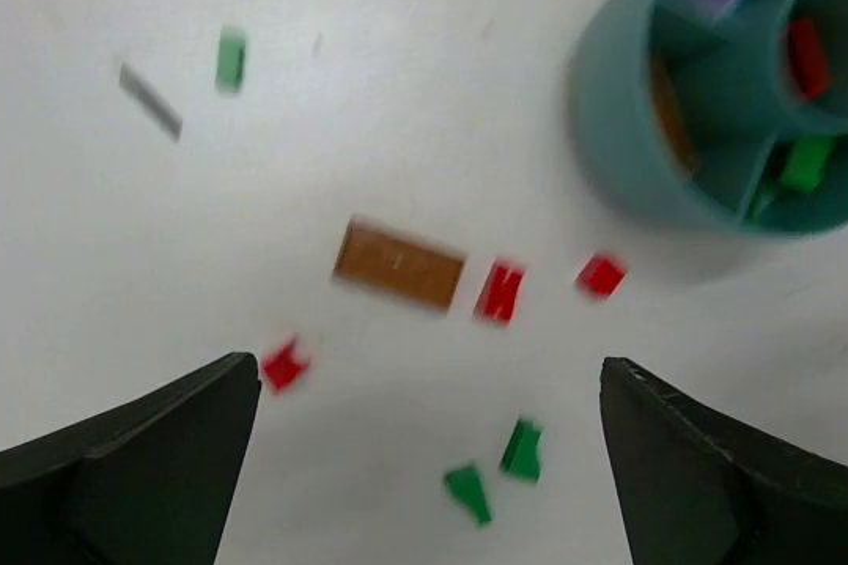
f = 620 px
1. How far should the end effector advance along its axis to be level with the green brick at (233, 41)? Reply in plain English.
The forward distance from the fingertips along the gripper's axis to the green brick at (233, 41) is 21 centimetres.
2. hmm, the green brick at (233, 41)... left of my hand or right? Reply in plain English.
To center on the green brick at (233, 41), the arm must translate left.
